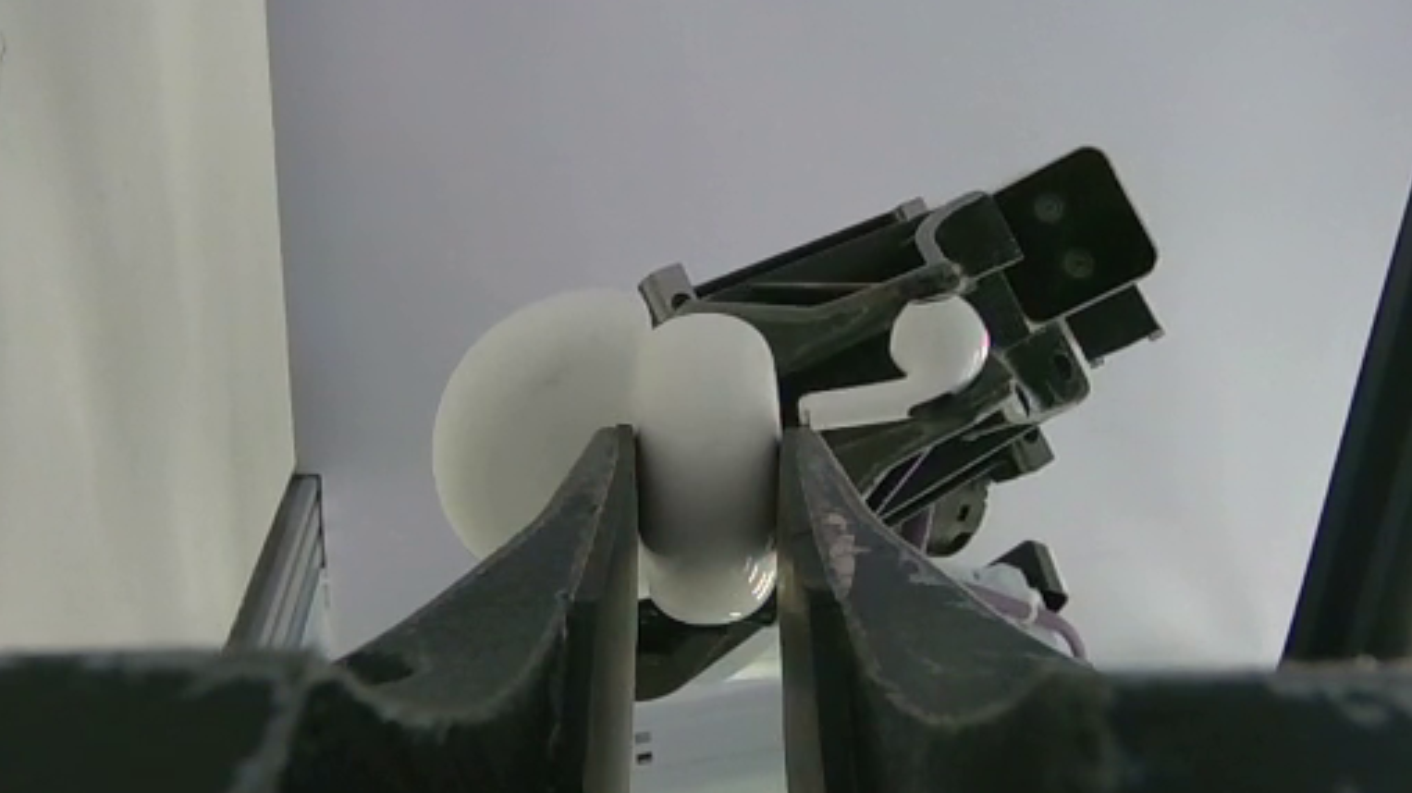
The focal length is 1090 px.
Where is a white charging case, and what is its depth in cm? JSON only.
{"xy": [703, 483], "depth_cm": 13.7}
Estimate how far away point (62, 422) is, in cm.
34.1
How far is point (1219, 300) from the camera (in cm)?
93.4
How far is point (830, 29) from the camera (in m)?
0.784
